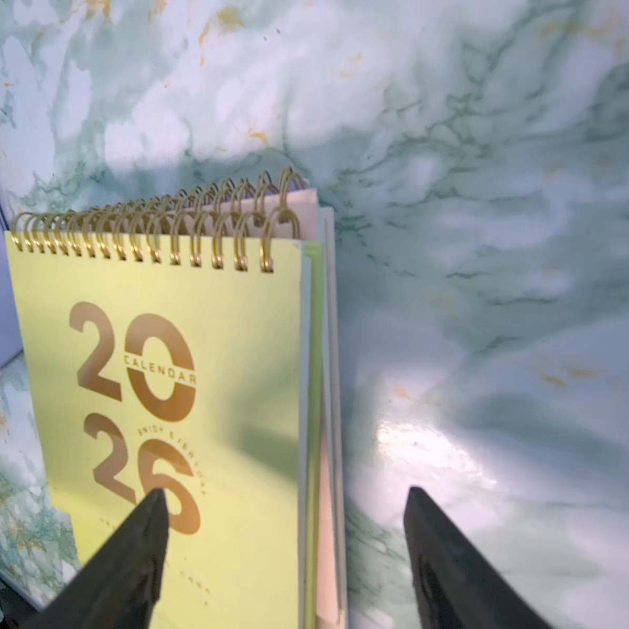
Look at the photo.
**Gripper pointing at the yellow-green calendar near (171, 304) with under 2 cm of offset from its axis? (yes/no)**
no

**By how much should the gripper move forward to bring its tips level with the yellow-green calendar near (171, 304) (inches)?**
The yellow-green calendar near (171, 304): 1.5 in.

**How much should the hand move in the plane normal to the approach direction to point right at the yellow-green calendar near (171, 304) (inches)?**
It's 1.4 in to the left and 1.5 in up in the gripper's frame.

